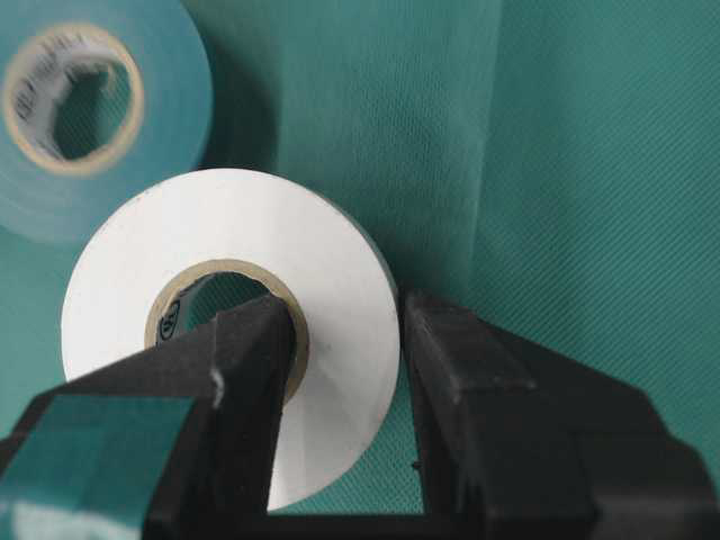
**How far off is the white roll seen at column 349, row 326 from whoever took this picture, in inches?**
approximately 5.8 in

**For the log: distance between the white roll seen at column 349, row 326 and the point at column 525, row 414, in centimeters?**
approximately 6.7 cm

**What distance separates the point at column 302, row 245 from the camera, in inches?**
approximately 5.8 in

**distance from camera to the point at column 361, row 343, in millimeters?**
approximately 147 mm

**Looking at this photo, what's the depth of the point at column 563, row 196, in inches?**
approximately 7.4 in

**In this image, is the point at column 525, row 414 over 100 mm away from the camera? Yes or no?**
no

